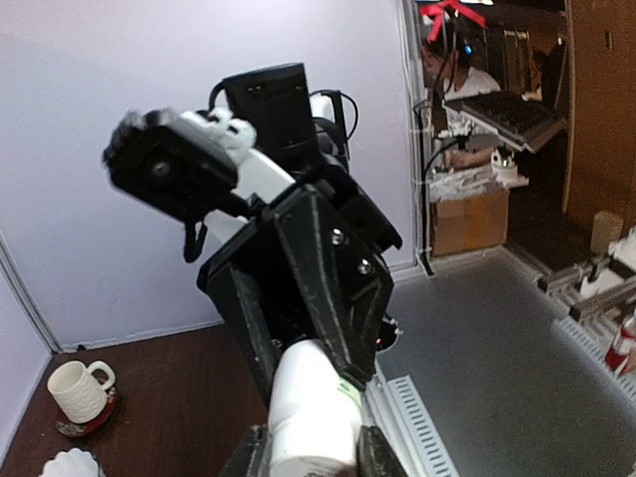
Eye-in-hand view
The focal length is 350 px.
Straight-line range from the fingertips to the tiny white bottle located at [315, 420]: 0.9 centimetres.
